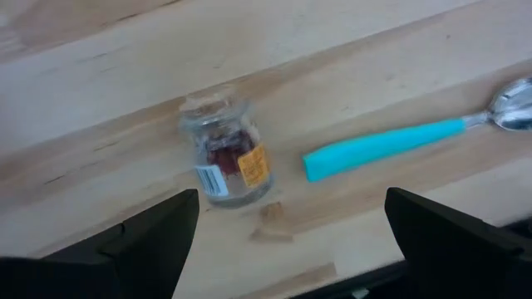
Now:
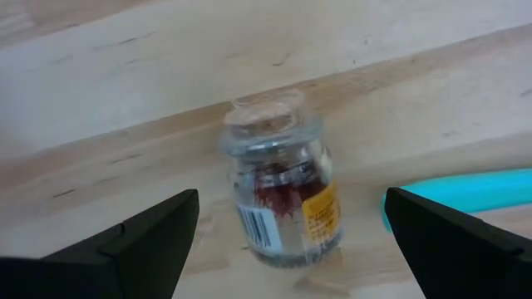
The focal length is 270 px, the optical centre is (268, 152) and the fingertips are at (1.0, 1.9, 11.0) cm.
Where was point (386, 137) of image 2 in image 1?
[301, 113]
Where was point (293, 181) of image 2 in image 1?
[230, 144]
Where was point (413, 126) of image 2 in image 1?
[319, 104]
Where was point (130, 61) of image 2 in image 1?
[104, 69]
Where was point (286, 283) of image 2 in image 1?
[243, 236]
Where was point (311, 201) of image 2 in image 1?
[244, 157]
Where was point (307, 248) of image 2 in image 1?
[247, 192]
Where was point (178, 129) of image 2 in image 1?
[145, 120]
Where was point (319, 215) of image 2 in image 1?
[251, 167]
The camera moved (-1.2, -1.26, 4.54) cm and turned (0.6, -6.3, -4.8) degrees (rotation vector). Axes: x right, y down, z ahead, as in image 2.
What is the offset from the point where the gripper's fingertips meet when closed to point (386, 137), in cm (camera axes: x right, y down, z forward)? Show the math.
Match in image 1: (301, 113)
Lens distortion: small
Without the rotation = (301, 113) rotated by (-0.6, 6.3, 4.8) degrees = (335, 119)
Shift in x = 335 - 386 = -51 px
Pixels from centre = 335 - 268 = 67 px
Depth = (focal length × move right - pixels from centre × move ahead) / shift = (270 × (-1.2) - 67 × 4.54) / (-51) = (-324 - 304.18) / (-51) = -628.18 / (-51) = 12.3 cm
Right of the camera = (x - centre x) × depth / focal length = (386 - 268) × 12.3 / 270 = 5.4 cm
Down from the camera = (y - centre y) × depth / focal length = (137 - 152) × 12.3 / 270 = -0.7 cm
Offset = (right, down, depth) - fingertips = (5.4, -0.7, 12.3) - (1.0, 1.9, 11.0) = (4.4, -2.6, 1.3) cm
Between the fingers? no
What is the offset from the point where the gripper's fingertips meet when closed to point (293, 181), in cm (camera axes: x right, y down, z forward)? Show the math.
Match in image 1: (230, 144)
Lens distortion: small
Without the rotation = (230, 144) rotated by (-0.6, 6.3, 4.8) degrees = (261, 145)
Shift in y = 145 - 181 = -36 px
Pixels from centre = 145 - 152 = -7 px
Depth = (focal length × move down - pixels from centre × move ahead) / shift = (270 × (-1.26) - (-7) × 4.54) / (-36) = (-340.2 - (-31.78)) / (-36) = -308.42 / (-36) = 8.6 cm
Right of the camera = (x - centre x) × depth / focal length = (293 - 268) × 8.6 / 270 = 0.8 cm
Down from the camera = (y - centre y) × depth / focal length = (181 - 152) × 8.6 / 270 = 0.9 cm
Offset = (right, down, depth) - fingertips = (0.8, 0.9, 8.6) - (1.0, 1.9, 11.0) = (-0.2, -1.0, -2.4) cm
Between the fingers? maybe
